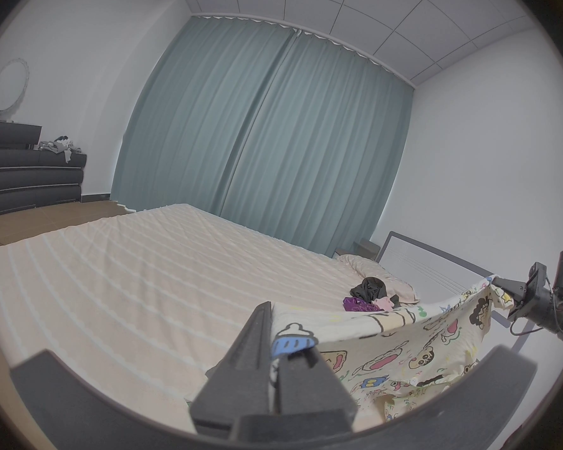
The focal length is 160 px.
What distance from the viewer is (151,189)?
151.8 centimetres

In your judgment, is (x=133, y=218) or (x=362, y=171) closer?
(x=133, y=218)

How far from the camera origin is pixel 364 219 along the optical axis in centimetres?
183.5

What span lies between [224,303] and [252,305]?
94 millimetres

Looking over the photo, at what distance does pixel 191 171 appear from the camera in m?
1.519

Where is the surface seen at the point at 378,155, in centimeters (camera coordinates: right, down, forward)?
(112.8, -79.0, 164.3)

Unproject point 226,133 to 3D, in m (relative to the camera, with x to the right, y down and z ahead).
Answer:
(-0.553, -0.933, 1.472)

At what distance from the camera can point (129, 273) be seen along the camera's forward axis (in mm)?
361

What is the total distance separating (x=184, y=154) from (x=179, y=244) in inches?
50.77

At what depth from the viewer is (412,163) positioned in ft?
4.769

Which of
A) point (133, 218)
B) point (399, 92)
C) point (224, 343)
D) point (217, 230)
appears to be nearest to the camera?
point (224, 343)

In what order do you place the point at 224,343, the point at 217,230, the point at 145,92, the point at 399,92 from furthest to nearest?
1. the point at 399,92
2. the point at 145,92
3. the point at 217,230
4. the point at 224,343

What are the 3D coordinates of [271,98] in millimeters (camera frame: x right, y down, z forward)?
(-88, -1316, 1431)

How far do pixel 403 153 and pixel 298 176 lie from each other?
4.463ft

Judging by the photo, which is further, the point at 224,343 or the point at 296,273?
the point at 296,273

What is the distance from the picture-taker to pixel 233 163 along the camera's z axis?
1542 mm

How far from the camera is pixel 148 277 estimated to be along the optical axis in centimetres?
39.9

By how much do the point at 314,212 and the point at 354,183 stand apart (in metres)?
0.563

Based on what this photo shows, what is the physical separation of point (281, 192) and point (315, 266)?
84.9 cm

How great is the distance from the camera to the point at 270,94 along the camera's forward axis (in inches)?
55.94

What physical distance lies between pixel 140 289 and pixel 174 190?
153.4 cm

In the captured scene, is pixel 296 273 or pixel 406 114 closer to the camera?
pixel 296 273

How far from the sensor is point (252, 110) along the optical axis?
144.4 cm
